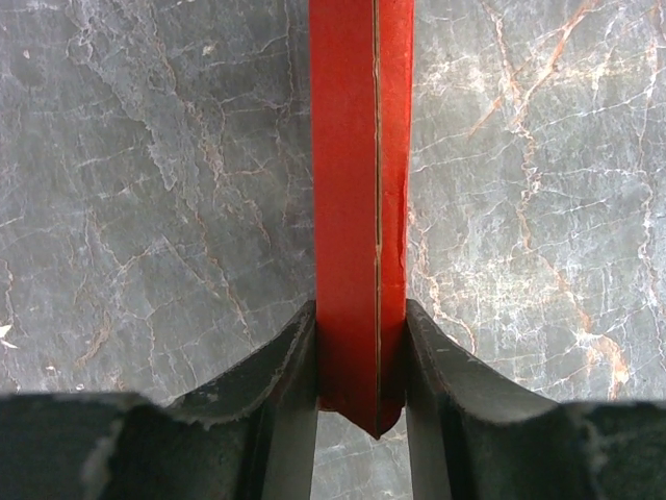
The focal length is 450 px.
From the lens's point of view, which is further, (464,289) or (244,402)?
(464,289)

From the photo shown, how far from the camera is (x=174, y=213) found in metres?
0.20

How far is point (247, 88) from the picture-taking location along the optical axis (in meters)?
0.19

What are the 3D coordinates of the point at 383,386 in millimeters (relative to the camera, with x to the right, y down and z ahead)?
(13, 36, 117)

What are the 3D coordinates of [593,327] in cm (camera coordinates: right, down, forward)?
(12.0, 3.6, 19.8)

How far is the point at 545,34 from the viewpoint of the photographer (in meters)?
0.18

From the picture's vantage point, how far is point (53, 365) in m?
0.22

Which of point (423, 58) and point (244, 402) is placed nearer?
point (244, 402)

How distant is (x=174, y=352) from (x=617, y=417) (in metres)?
0.21

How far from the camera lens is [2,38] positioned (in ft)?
0.63

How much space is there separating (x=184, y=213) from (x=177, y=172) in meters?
0.02

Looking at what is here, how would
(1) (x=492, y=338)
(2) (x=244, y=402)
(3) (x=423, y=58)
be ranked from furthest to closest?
(1) (x=492, y=338) → (3) (x=423, y=58) → (2) (x=244, y=402)

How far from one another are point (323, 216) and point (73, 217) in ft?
0.47

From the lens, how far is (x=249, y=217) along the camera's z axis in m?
0.20

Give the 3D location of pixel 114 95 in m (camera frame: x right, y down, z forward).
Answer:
(-0.090, -0.064, 0.193)

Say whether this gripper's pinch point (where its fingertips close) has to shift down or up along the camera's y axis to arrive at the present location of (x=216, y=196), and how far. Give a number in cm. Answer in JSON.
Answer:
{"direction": "up", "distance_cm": 4.2}

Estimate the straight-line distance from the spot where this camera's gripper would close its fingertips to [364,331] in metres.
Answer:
0.03

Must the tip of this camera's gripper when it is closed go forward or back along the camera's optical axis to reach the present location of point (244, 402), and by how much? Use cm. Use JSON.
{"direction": "back", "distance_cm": 7.7}

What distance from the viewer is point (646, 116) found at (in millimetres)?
180

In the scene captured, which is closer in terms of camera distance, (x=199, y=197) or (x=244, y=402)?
(x=244, y=402)

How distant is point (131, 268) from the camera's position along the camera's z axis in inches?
8.14

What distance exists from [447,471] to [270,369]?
0.04 m

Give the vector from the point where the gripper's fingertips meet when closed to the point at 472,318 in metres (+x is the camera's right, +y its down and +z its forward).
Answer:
(0.054, 0.012, 0.052)

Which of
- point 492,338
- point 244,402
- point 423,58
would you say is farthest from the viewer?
point 492,338

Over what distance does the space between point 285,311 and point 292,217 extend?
0.142 ft

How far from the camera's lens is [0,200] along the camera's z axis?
0.20 meters

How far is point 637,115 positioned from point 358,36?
0.481 feet
